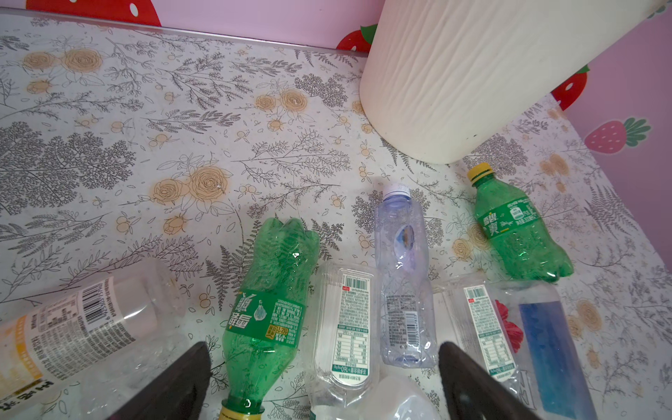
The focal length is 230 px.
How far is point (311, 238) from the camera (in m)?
0.223
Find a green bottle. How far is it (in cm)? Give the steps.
Position in the image: (262, 333)
Endpoints: (231, 313), (301, 329)
Size in pixels = √((301 − 231)² + (329 − 313)²) = 72 px
Actual size ≈ 5.6 cm
Distance = focal length × actual size ÷ size in pixels = 230 × 5.6 ÷ 72 = 17.9 cm
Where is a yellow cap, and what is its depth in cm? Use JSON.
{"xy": [481, 169], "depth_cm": 33.3}
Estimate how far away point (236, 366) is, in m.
0.176
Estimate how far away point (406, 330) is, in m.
0.209
